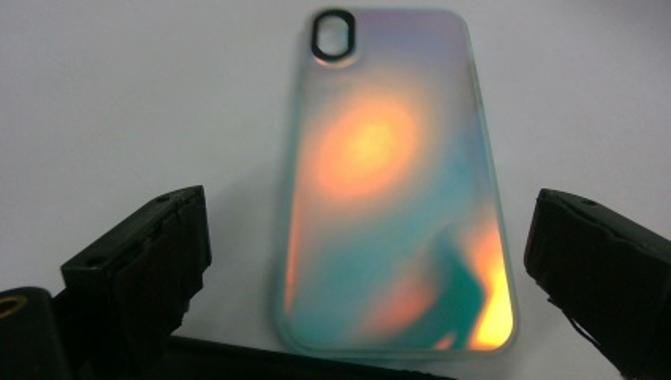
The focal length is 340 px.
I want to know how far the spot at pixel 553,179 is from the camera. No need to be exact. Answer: around 137 millimeters
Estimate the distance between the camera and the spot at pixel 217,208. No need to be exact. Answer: around 131 millimeters
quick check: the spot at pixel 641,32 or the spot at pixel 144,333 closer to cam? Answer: the spot at pixel 144,333
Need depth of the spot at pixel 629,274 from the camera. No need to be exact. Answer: around 64 millimeters
